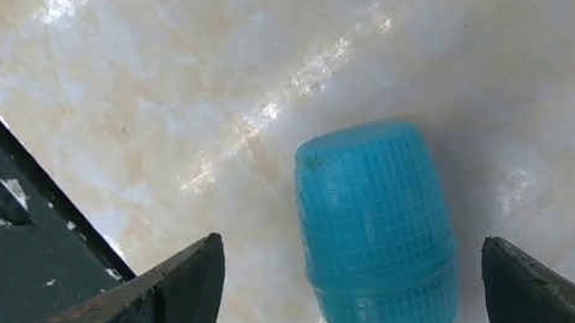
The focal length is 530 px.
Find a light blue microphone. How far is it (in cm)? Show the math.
Position in the image: (378, 240)
Opposite edges: (320, 306), (456, 288)
Size in the image = sqrt((456 - 320)^2 + (306 - 288)^2) = 137 px
True size: about 3.9 cm
Depth = focal length * true size / size in the image = 530 * 3.9 / 137 = 15.1 cm
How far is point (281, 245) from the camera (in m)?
0.186
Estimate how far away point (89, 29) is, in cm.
17.5
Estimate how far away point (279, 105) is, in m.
0.176
